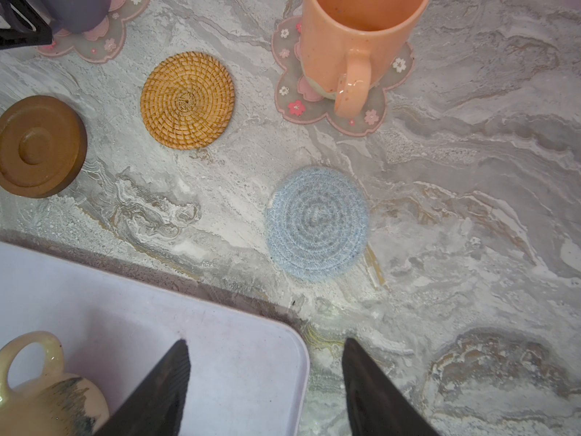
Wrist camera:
Prompt: In this view, are the fingertips located to the right of the pink flower coaster at (98, 42)? True or false?
Response: true

Prompt: Please say which way the tray at (101, 302) must be moved horizontally for it to be centred in this photo.
Response: right

Prompt: Tell me whether the tray at (101, 302) needs to go down or up in the image to reach the pink flower coaster at (98, 42).
Response: up

Prompt: Does a forward move of 20 cm leave the gripper's fingertips short of the pink flower coaster at (98, 42)? True or false?
Response: true

